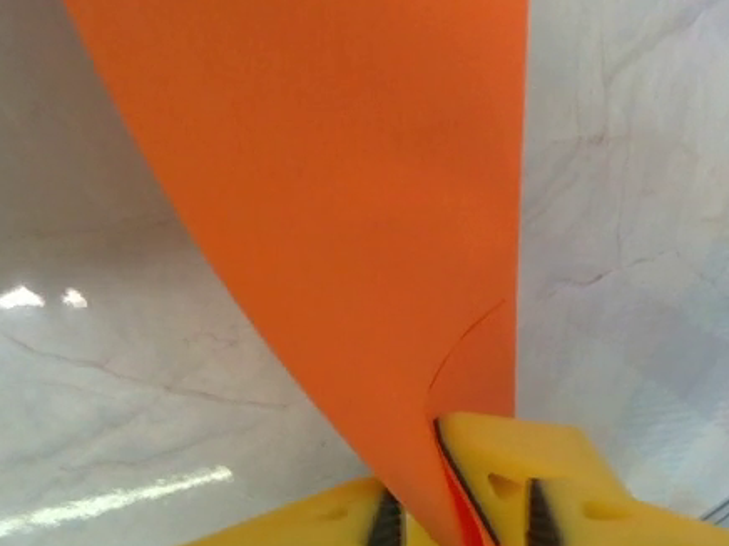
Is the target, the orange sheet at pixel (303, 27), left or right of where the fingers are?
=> left
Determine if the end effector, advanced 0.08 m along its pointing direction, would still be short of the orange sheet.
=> no
